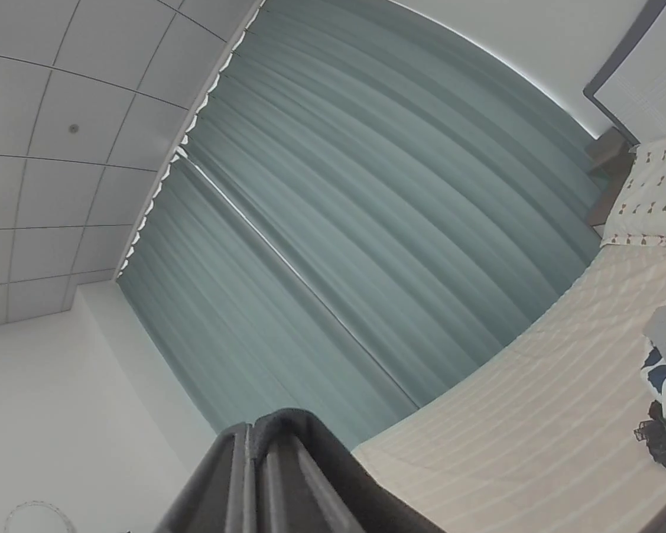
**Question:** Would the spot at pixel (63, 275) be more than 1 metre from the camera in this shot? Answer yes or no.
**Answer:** yes

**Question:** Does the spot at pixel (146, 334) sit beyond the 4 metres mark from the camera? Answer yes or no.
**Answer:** no

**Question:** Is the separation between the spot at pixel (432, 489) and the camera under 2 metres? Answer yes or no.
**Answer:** yes

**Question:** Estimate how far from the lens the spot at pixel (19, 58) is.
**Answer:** 0.82 metres

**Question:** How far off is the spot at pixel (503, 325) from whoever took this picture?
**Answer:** 1.57 metres

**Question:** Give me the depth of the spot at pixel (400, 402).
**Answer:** 1.80 metres

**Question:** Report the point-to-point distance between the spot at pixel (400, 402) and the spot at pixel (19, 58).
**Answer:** 2.90 metres

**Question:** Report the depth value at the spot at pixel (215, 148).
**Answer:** 2.08 metres

